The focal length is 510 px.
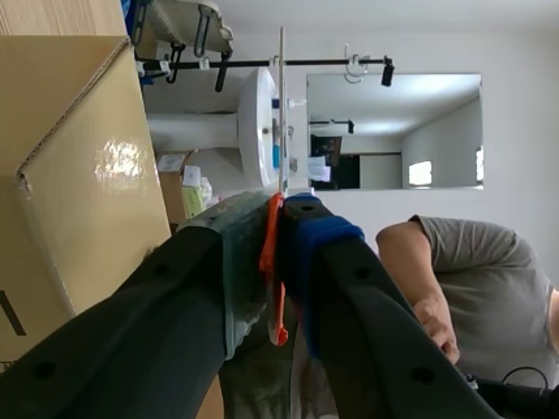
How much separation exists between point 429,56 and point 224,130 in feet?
3.443

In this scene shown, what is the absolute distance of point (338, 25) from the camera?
2.329 meters

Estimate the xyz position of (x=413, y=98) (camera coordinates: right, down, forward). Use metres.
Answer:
(0.718, -0.596, 2.664)

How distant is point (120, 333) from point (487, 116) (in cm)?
258.8

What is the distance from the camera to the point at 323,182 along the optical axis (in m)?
2.679

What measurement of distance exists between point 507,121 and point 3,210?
8.458ft

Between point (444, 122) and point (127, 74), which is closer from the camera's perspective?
point (127, 74)

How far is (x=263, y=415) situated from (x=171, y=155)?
4.783 feet

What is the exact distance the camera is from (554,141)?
236.2cm

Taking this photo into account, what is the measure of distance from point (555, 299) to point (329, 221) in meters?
1.123

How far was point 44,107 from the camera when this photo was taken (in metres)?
0.159

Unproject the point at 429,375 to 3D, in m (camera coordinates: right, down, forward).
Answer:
(0.020, 0.022, 0.067)

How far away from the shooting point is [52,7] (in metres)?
0.360

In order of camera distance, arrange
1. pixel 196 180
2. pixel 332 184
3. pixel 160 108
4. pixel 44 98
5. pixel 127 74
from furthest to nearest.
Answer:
pixel 332 184 → pixel 160 108 → pixel 196 180 → pixel 127 74 → pixel 44 98

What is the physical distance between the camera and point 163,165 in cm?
215.7

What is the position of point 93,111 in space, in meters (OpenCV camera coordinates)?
(-0.061, -0.032, 0.171)

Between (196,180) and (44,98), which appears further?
(196,180)

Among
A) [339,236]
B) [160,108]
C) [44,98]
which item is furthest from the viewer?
[160,108]

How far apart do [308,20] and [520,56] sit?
1048mm

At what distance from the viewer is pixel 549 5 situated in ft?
6.669

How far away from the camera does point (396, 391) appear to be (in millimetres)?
63

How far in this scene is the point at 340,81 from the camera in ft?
8.346

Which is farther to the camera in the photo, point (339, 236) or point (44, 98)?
point (44, 98)
